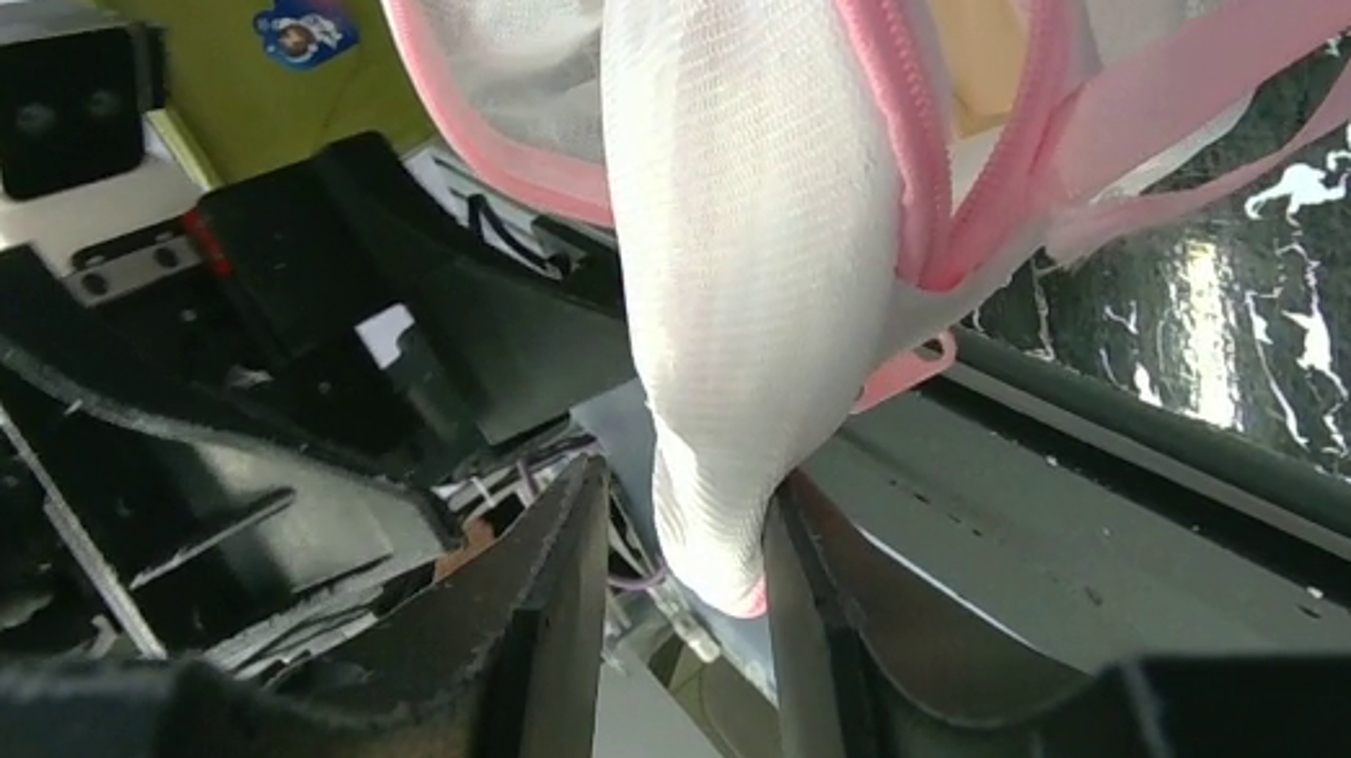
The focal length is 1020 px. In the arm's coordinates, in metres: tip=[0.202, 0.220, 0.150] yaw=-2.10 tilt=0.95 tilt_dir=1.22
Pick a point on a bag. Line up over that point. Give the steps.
Bag: at (852, 6)
Spot straight below the gripper: (1271, 68)
Gap right in the picture ≈ -0.005 m
Gap up in the picture ≈ 0.069 m
Picture right, in the arm's axes = (cos(yaw), sin(yaw)) = (cos(-2.10), sin(-2.10)) = (-0.505, -0.863)
Picture up, in the arm's axes = (-sin(yaw), cos(yaw)) = (0.863, -0.505)
Move = gap right · picture right + gap up · picture up = -0.005 · (-0.505, -0.863) + 0.069 · (0.863, -0.505) = (0.062, -0.031) m
Goal = tip + move = (0.202, 0.220) + (0.062, -0.031) = (0.264, 0.189) m
Distance to move = √(0.062² + (-0.031)²) = 0.069 m
Already lined up (within 0.02 m)? 0.069 ≥ 0.02, so no
